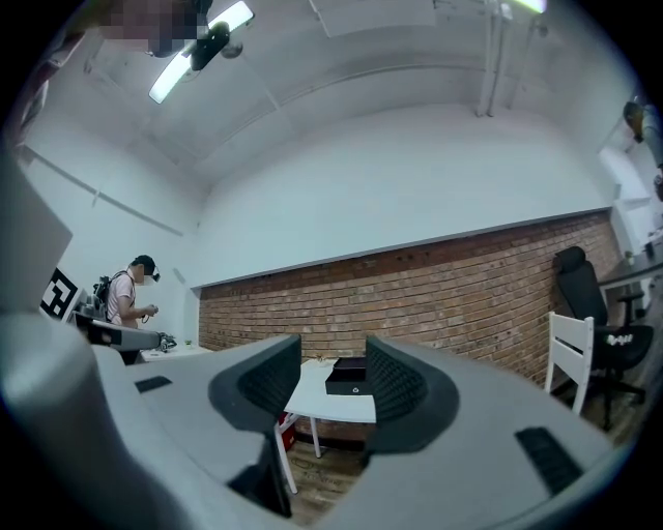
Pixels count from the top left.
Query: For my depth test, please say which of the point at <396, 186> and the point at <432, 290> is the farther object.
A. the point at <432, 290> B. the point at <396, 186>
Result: B
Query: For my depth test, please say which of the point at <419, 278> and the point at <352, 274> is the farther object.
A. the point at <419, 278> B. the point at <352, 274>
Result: B
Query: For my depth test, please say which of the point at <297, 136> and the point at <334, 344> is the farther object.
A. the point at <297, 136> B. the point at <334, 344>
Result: A
